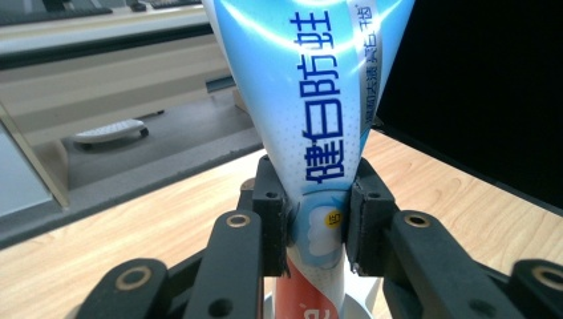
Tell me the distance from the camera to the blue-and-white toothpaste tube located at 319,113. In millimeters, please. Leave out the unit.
76
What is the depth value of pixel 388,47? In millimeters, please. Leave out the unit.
77
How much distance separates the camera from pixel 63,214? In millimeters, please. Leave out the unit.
1304
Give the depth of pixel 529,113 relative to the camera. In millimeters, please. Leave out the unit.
986
